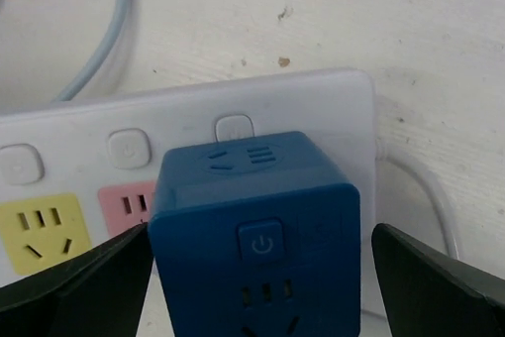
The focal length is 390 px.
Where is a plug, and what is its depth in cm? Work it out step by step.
Pixel: (254, 224)
Edges: (158, 267), (359, 227)
Apparent size = √((359 − 158)² + (267 − 227)²) = 205 px
True size ≈ 5.7 cm
Depth = focal length × true size ÷ apparent size = 390 × 5.7 ÷ 205 = 10.8 cm
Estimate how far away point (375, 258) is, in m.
0.146
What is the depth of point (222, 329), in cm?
11.4
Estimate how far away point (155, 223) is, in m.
0.102
